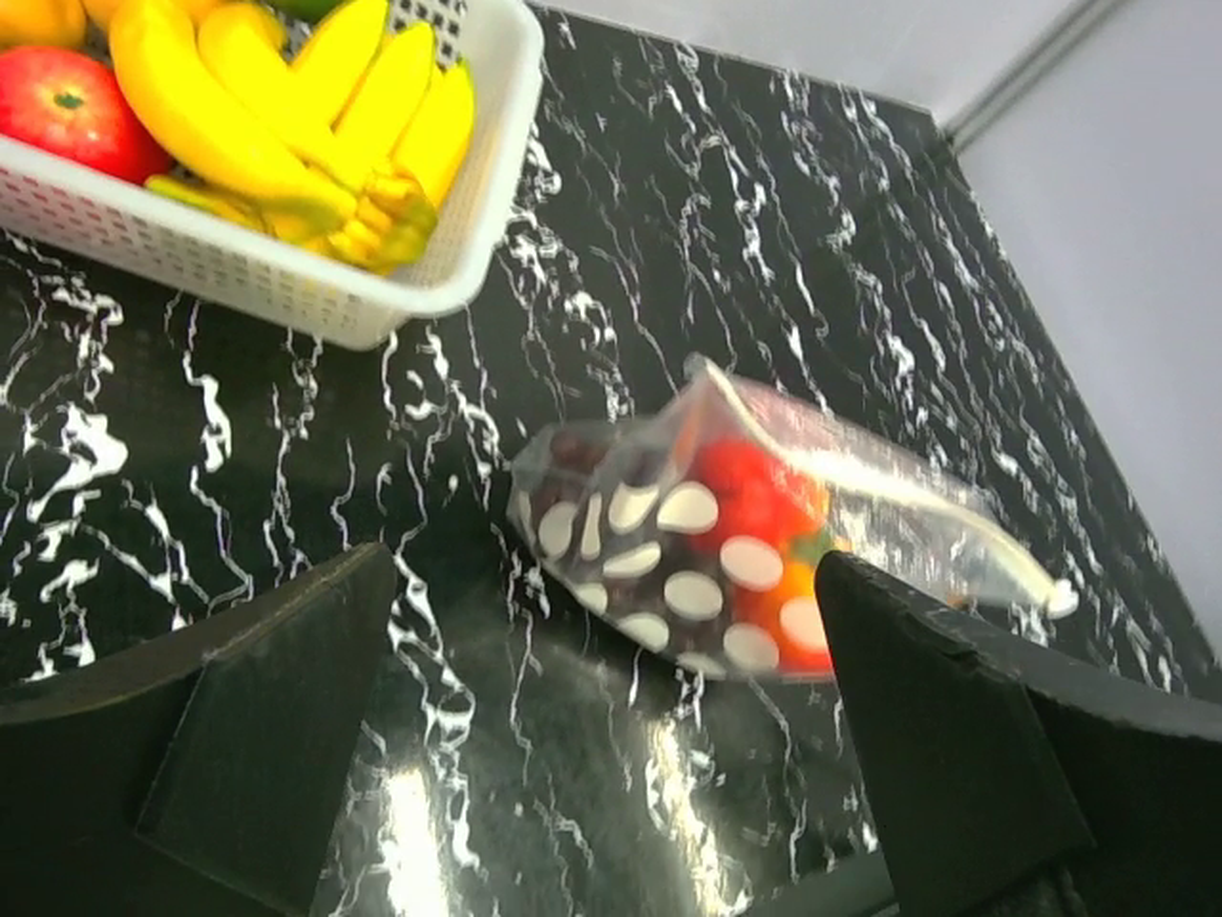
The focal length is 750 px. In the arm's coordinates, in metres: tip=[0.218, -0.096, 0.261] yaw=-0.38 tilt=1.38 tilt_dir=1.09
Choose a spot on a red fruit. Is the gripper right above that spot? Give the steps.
Red fruit: at (65, 106)
Spot straight below the gripper: (376, 730)
Error right in the picture ≈ -0.185 m
Error up in the picture ≈ 0.236 m
Picture right, in the arm's axes = (cos(yaw), sin(yaw)) = (cos(-0.38), sin(-0.38)) = (0.929, -0.371)
Picture up, in the arm's axes = (-sin(yaw), cos(yaw)) = (0.371, 0.929)
Move = error right * picture right + error up * picture up = -0.185 * (0.929, -0.371) + 0.236 * (0.371, 0.929) = (-0.084, 0.288) m
Target = tip + move = (0.218, -0.096) + (-0.084, 0.288) = (0.134, 0.192) m
Distance to move = sqrt((-0.084)^2 + 0.288^2) = 0.300 m
Lined up (within 0.02 m)? 0.300 >= 0.02, so no
